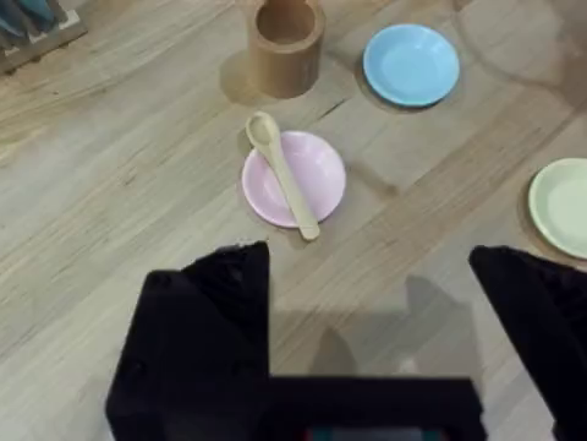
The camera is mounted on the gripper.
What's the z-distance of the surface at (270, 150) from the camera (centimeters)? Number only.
34.1
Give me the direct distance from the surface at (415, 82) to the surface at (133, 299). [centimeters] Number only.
28.4
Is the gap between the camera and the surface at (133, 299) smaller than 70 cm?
Yep.
